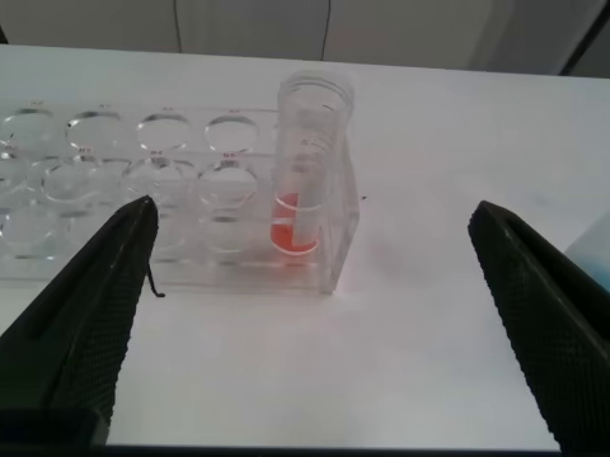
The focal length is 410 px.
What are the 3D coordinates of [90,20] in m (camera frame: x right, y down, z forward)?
(-0.515, -0.500, 0.944)

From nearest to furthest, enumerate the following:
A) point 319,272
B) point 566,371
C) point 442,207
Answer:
point 566,371 → point 319,272 → point 442,207

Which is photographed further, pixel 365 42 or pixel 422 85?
pixel 365 42

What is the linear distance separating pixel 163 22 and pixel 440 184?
97.6 cm

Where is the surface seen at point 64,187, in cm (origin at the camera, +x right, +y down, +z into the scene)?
(-11.8, -2.0, 19.2)

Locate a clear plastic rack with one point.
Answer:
(131, 191)

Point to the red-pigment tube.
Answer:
(305, 191)

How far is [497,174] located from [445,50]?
2.272ft

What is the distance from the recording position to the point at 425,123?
350 millimetres

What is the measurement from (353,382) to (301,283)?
6.2cm

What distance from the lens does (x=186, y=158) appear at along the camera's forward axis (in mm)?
212

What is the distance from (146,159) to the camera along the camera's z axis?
20.7 cm

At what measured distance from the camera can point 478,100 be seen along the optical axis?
0.38 metres

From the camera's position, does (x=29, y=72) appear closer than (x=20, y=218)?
No

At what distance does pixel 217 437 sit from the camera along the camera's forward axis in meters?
0.19

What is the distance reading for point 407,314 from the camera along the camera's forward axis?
0.793ft

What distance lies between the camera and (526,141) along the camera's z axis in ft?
1.15

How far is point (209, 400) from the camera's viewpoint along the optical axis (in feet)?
0.65

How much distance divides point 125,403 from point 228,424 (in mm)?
51
